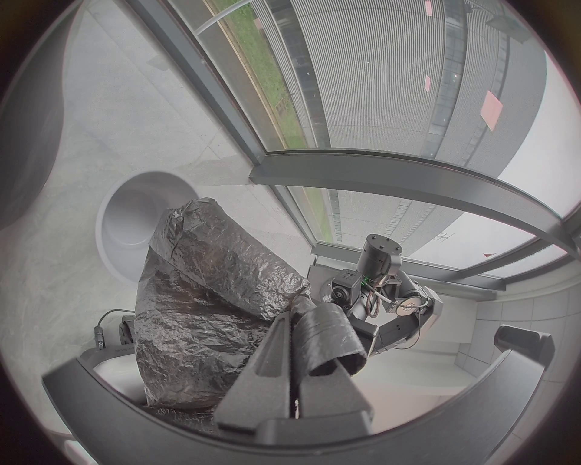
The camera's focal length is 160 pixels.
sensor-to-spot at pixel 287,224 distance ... 49 inches
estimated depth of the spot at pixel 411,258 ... 56 inches
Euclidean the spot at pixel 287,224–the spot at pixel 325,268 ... 45 inches
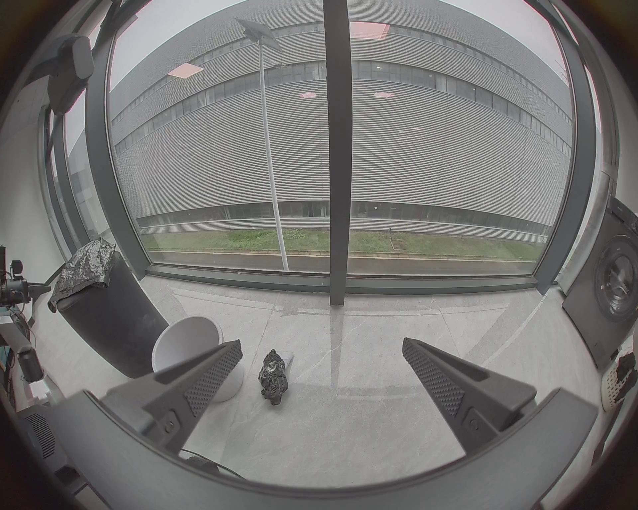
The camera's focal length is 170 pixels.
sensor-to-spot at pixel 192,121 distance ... 20 inches
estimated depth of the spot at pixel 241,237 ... 32 inches
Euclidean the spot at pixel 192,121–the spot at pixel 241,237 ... 23 inches
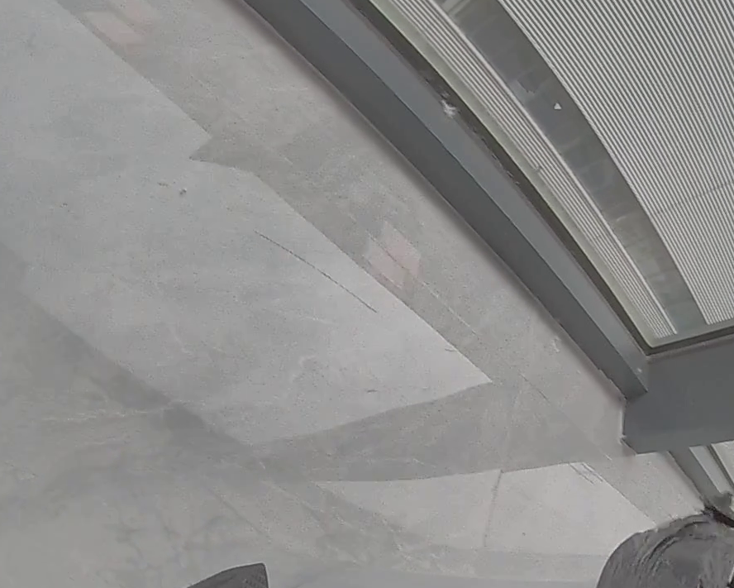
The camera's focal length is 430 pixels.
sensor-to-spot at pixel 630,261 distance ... 21 inches
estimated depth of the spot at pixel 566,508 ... 17 inches
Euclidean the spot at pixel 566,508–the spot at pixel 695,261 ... 15 inches
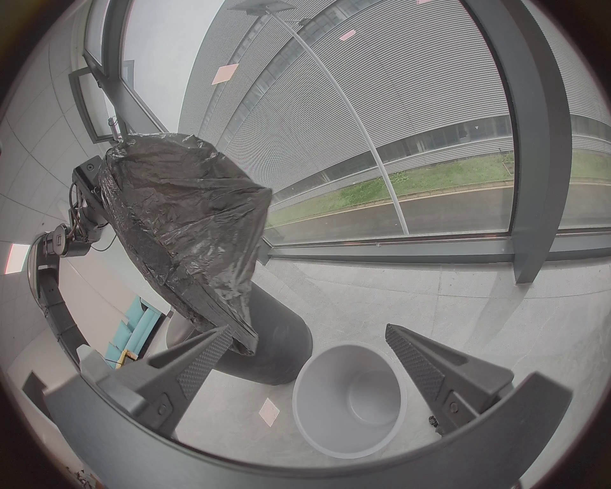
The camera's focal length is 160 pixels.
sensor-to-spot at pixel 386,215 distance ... 22 inches
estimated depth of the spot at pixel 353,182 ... 21 inches
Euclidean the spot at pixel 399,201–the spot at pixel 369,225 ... 7 inches
